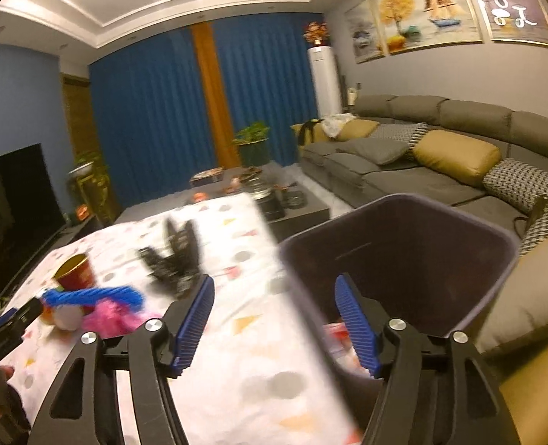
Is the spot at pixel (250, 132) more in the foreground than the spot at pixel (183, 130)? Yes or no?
Yes
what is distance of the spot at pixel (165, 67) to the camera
About 2.44 metres
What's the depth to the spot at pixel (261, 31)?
About 2.50 metres
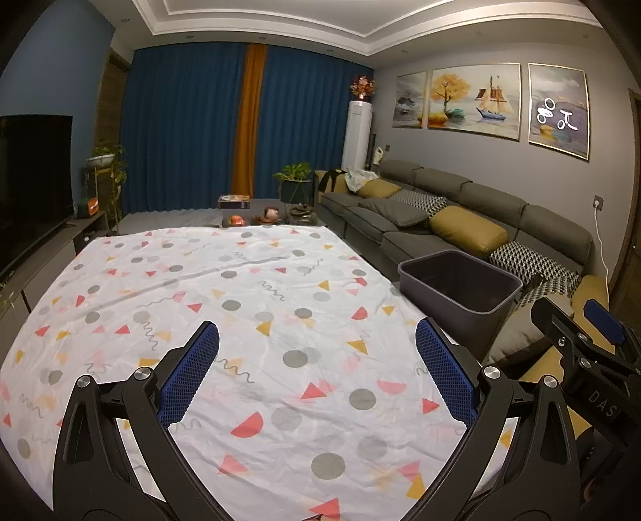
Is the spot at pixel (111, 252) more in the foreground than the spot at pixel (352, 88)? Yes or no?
Yes
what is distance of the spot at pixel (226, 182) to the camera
About 3.05 metres
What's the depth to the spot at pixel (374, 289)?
About 0.48 metres
